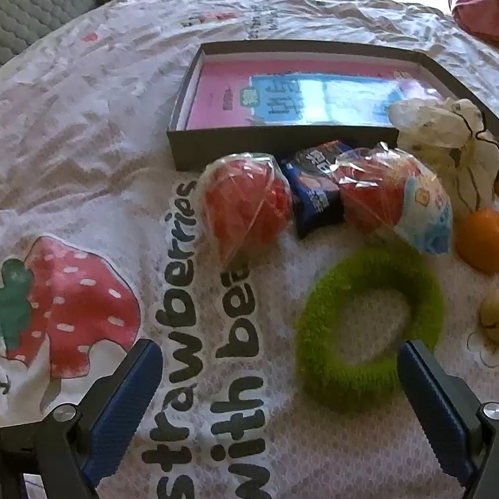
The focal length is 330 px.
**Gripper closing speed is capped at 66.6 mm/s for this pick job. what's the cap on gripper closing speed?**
66.6 mm/s

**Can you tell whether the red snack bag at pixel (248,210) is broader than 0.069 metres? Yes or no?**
No.

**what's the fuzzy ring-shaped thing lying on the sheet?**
It's a fluffy green loop, maybe a hair band or a decorative ring.

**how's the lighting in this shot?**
Dim overall, with glare on the shiny surfaces

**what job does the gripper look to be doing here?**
Probably picking up small items, maybe to box them

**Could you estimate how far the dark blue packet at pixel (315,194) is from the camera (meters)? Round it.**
0.20 metres.

